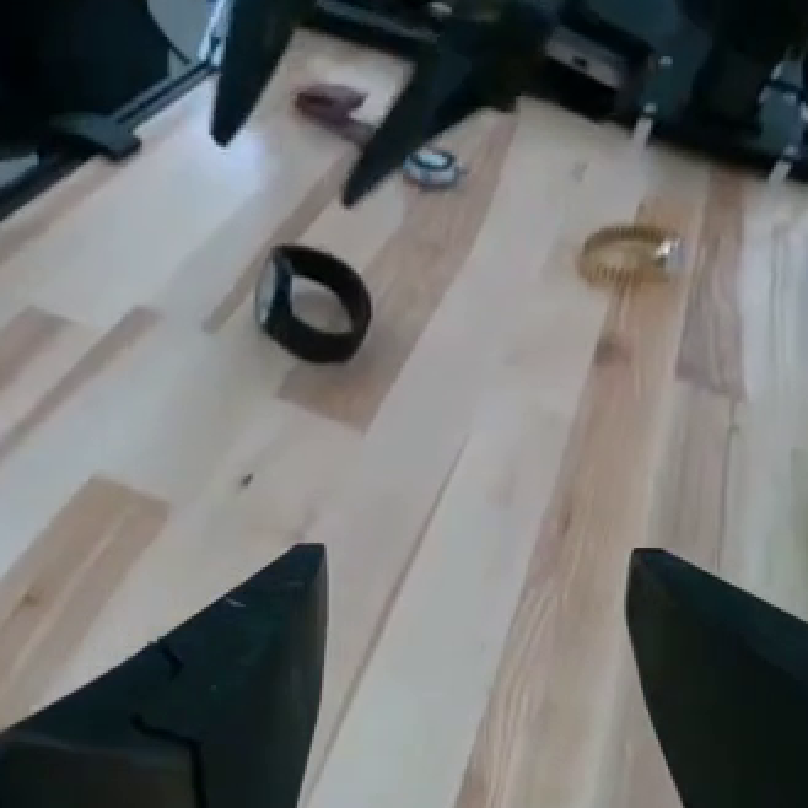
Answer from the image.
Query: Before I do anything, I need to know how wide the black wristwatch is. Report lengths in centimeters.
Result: 5.7 cm
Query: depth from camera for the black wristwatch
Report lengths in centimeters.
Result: 37.7 cm.
